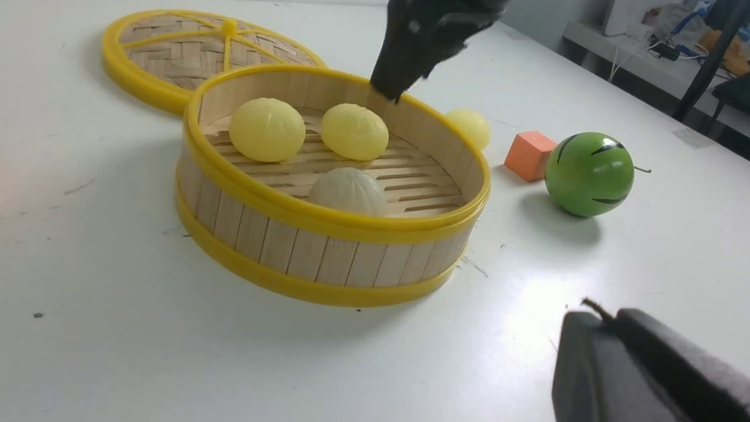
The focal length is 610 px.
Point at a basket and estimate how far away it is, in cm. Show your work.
Pixel: (331, 256)
Edges: (182, 149), (472, 225)
Size in the image = √((472 − 182)² + (225 − 149)²) = 300 px
Actual size ≈ 19.5 cm
Distance = focal length × actual size ÷ size in the image = 610 × 19.5 ÷ 300 = 39.6 cm
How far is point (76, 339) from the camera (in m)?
0.31
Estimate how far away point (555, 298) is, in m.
0.46
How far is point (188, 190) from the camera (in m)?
0.40
